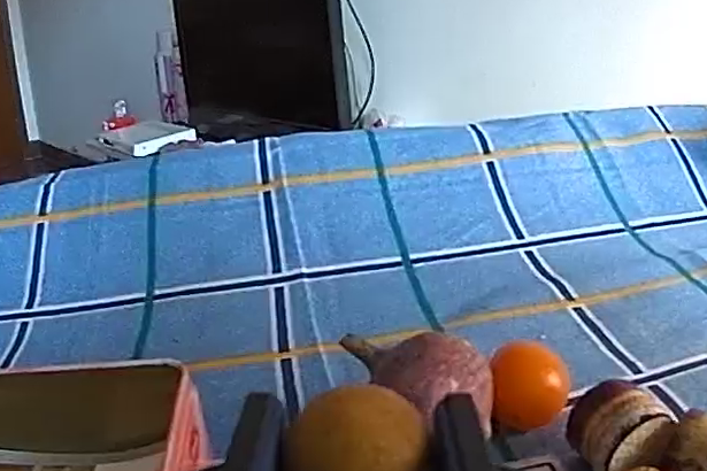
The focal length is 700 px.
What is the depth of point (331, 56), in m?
1.661
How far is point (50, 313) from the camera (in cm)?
39.1
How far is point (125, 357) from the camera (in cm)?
35.0
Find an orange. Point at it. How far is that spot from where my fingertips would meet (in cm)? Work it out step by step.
Where the fingertips would meet: at (356, 421), depth ≈ 13.1 cm
Orange: at (528, 372), depth ≈ 26.8 cm
Ahead = object depth − fingertip depth = 26.8 − 13.1 = 13.7 cm
Right of the fingertips ≈ 6.7 cm
Down from the fingertips ≈ 1.8 cm
Distance = √(ahead² + right² + down²) = √(13.7² + 6.7² + 1.8²) = 15.4 cm
